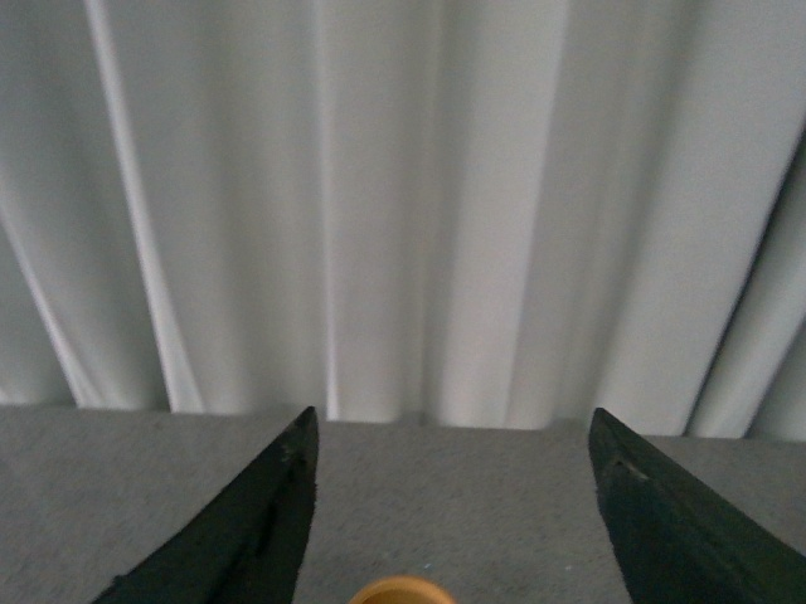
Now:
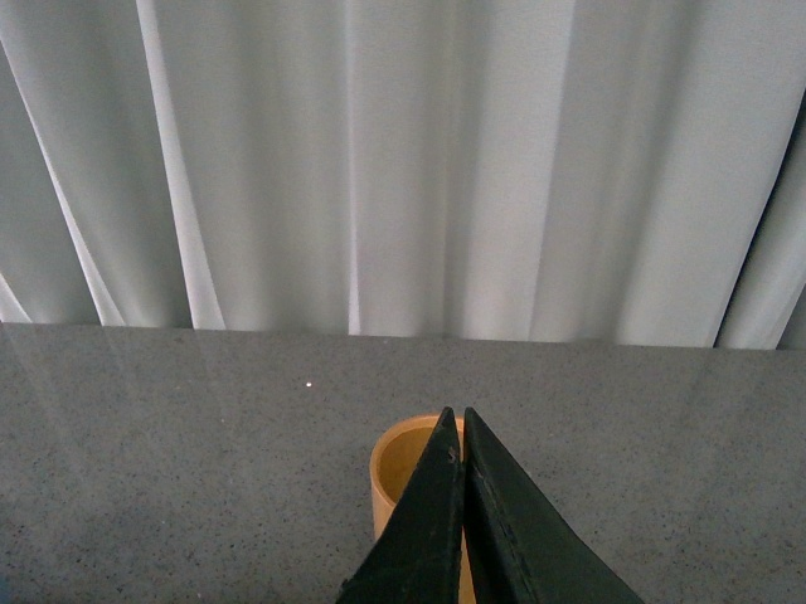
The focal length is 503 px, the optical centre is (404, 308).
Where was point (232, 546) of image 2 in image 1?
out of view
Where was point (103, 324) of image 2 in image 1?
[80, 406]
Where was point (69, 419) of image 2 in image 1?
[44, 525]
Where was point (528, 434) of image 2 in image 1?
[498, 542]
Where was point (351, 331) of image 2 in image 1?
[330, 415]
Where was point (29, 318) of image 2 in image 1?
[6, 400]
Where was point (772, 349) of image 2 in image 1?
[740, 437]
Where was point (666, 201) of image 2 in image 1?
[638, 307]
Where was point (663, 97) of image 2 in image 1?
[634, 215]
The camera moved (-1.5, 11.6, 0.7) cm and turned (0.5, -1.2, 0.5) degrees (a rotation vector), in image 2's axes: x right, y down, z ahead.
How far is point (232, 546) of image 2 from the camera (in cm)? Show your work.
Match in image 1: out of view, so can't triangulate
Estimated depth ≈ 38.9 cm
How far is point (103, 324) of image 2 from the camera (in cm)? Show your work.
Match in image 1: (80, 406)
Lens distortion: small
Corrected for the turn = (80, 406) rotated by (-0.5, 1.2, -0.5) degrees = (95, 412)
Shift in y = 412 - 324 = 88 px
Pixels from centre = 412 - 308 = 104 px
Depth = (focal length · move down - pixels from centre · move ahead) / shift = (503 · 11.6 - 104 · 0.7) / 88 = (5834.8 - 72.8) / 88 = 5762 / 88 = 65.5 cm
